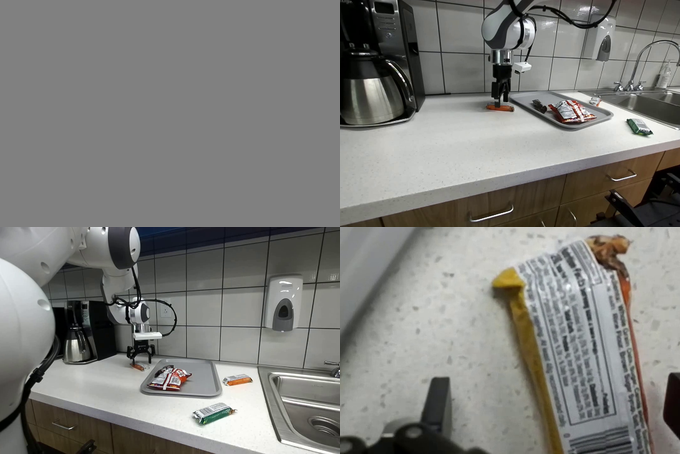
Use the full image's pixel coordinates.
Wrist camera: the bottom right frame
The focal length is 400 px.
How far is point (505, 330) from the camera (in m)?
0.17
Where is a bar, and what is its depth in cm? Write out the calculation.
Pixel: (583, 356)
Edges: (533, 384), (635, 350)
Apparent size = √((635 − 533)² + (384 − 350)²) = 108 px
Real size ≈ 4.0 cm
Depth = focal length × real size ÷ apparent size = 400 × 4.0 ÷ 108 = 14.8 cm
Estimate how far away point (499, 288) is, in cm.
16.1
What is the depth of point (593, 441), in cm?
15.5
